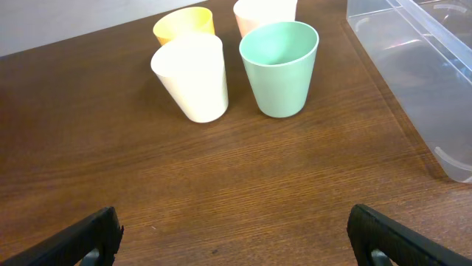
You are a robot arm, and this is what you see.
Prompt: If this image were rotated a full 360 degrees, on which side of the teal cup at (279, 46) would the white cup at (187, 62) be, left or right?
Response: Left

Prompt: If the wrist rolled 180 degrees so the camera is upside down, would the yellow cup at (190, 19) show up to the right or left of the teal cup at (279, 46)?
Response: Right

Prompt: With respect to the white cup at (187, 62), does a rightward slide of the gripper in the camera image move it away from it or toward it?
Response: Away from it

